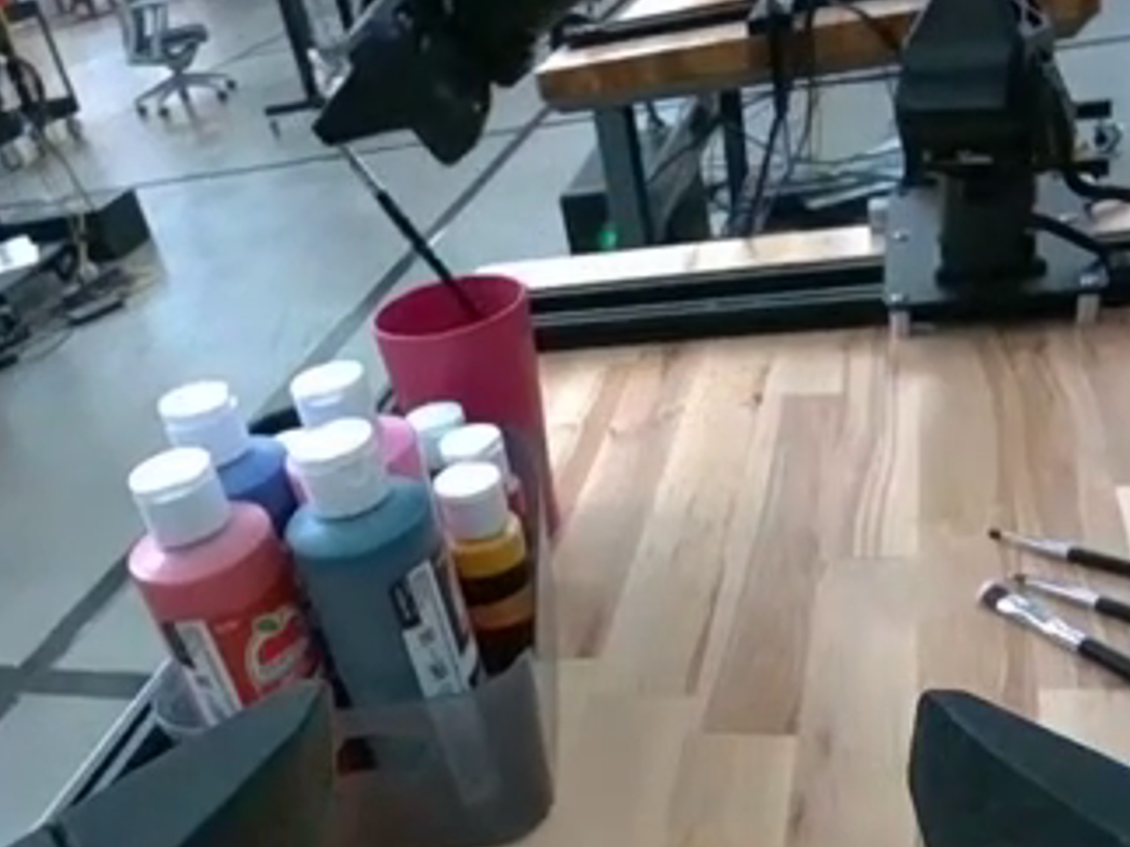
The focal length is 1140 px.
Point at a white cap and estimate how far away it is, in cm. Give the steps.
Position in the image: (173, 484)
Edges: (161, 452), (198, 539)
Size in the image = sqrt((198 - 161)^2 + (539 - 452)^2) = 95 px
Physical size ≈ 3.2 cm
Distance from the camera = focal length * physical size / size in the image = 1140 * 3.2 / 95 = 38.4 cm
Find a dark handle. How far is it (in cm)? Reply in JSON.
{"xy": [1096, 652], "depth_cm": 43.9}
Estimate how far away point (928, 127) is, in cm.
65.7
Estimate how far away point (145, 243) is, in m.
4.702
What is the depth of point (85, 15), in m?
6.047
